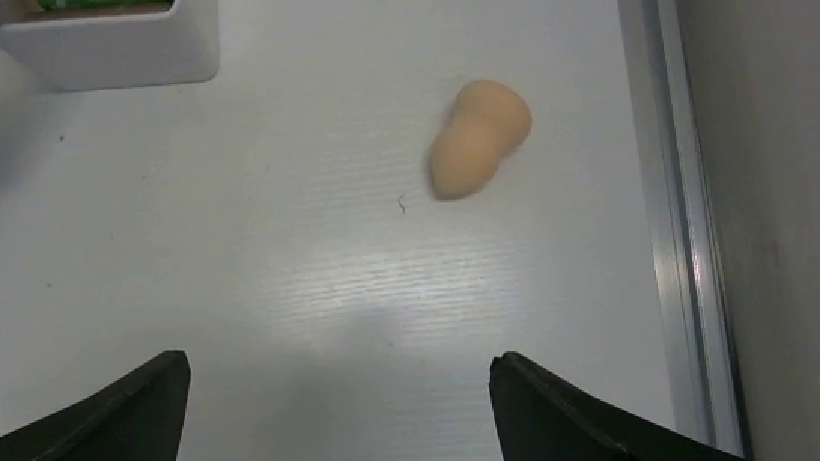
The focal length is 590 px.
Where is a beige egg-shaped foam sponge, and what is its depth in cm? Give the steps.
Position in the image: (491, 122)
Edges: (433, 184), (513, 90)
Span in the image = sqrt((513 - 433)**2 + (184 - 90)**2) = 123 px
Physical span ~ 5.7 cm
Distance from the camera = focal length * physical span / span in the image = 590 * 5.7 / 123 = 27.3 cm
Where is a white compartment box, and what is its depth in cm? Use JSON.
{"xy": [119, 47], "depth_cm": 26.7}
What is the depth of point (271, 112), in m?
0.311
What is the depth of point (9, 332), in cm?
30.6
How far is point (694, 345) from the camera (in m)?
0.315
